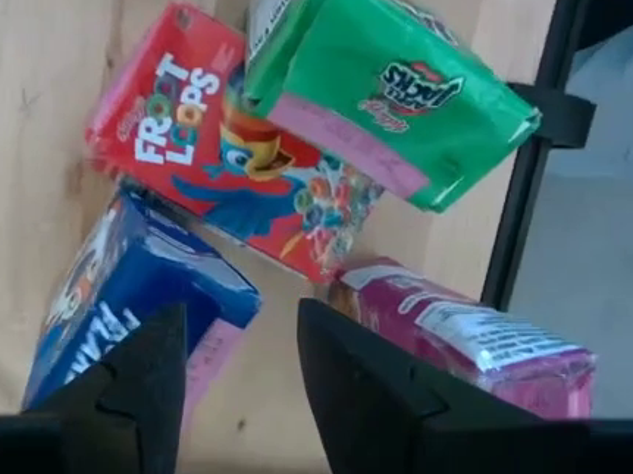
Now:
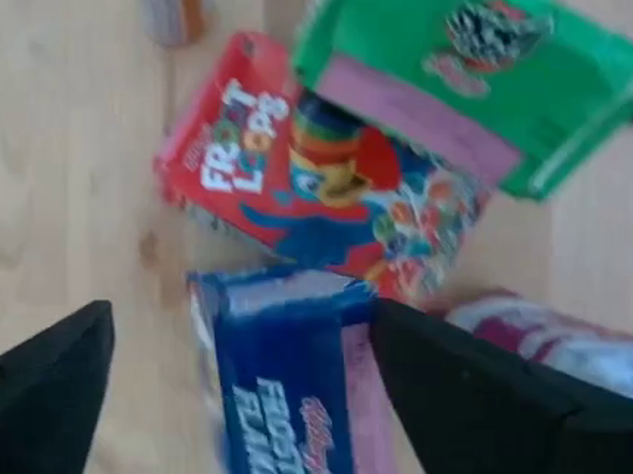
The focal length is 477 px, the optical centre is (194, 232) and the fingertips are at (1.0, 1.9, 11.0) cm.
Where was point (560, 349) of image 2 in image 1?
[430, 307]
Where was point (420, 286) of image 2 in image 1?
[332, 253]
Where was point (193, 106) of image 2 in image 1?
[128, 75]
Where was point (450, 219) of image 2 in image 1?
[359, 193]
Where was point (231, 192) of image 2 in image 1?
[162, 165]
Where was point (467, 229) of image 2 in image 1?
[373, 201]
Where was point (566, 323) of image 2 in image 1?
[435, 290]
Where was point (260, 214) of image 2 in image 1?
[190, 187]
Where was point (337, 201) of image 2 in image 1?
[262, 176]
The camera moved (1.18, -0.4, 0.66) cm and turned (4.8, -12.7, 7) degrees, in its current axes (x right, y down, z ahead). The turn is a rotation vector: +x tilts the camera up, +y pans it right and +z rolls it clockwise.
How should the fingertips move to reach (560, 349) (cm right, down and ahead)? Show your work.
Match in image 1: (430, 307)
Lens distortion: too large to triangulate
Depth by eye ≈ 14.3 cm
Right of the camera ≈ 11.1 cm
Down from the camera ≈ 3.6 cm
From the fingertips = (right, down, depth) - fingertips = (11.1, 3.6, 14.3) - (1.0, 1.9, 11.0) = (10.1, 1.7, 3.3) cm
Would closing now pinch that exact spot? no
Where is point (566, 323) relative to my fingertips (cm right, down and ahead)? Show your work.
Match in image 1: (435, 290)
Lens distortion: small, but the shift is too small to rely on once the turn is undone
Depth by eye ≈ 16.3 cm
Right of the camera ≈ 12.9 cm
Down from the camera ≈ 3.1 cm
From the fingertips = (right, down, depth) - fingertips = (12.9, 3.1, 16.3) - (1.0, 1.9, 11.0) = (11.9, 1.2, 5.3) cm
Would closing now pinch that exact spot? no
